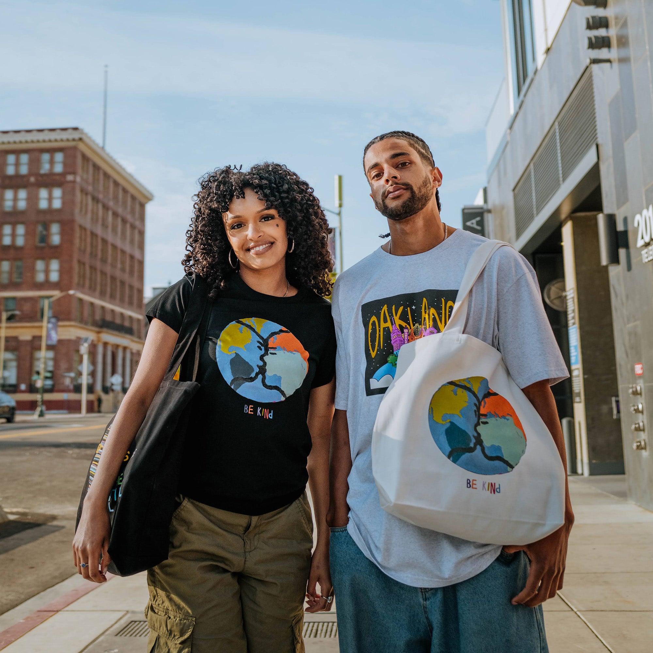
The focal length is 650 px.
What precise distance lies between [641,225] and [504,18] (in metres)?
9.35

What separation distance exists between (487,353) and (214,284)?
110cm

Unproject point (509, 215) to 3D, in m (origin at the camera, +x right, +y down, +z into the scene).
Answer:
(4.14, -2.50, 14.72)

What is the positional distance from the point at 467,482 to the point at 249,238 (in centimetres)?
124

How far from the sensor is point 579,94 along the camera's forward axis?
976cm

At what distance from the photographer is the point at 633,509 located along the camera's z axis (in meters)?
7.70

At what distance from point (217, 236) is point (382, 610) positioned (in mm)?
1474

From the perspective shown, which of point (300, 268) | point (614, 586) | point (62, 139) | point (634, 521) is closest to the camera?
point (300, 268)

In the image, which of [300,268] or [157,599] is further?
[300,268]

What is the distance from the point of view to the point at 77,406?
56.4 meters

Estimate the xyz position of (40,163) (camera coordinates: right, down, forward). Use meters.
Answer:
(-25.26, -14.40, 57.41)

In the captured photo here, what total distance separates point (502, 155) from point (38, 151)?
5289cm

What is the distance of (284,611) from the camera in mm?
2252

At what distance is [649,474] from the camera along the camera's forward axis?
24.9ft

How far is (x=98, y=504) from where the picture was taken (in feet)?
6.78

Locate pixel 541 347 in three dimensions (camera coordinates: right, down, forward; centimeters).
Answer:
(62, 6, 186)

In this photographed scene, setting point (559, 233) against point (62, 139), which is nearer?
point (559, 233)

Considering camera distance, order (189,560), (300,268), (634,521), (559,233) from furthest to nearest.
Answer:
(559,233)
(634,521)
(300,268)
(189,560)

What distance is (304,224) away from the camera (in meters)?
2.69

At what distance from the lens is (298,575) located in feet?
7.55

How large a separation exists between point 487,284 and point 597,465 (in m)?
10.3

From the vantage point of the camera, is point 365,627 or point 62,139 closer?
point 365,627

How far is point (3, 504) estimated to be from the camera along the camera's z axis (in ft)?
28.7
